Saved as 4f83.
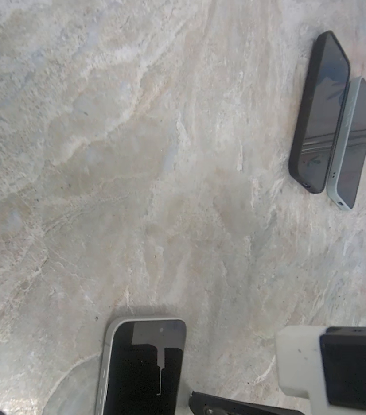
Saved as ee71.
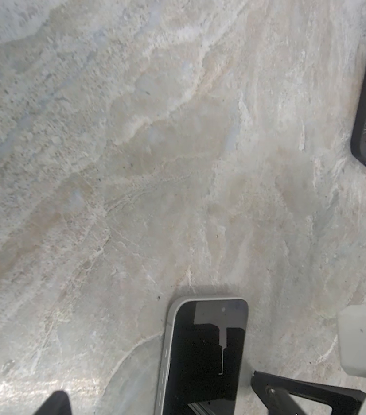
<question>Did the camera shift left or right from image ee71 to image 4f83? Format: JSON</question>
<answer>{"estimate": "right"}</answer>
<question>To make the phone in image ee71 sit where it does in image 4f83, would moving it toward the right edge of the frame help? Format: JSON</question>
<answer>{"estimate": "no"}</answer>
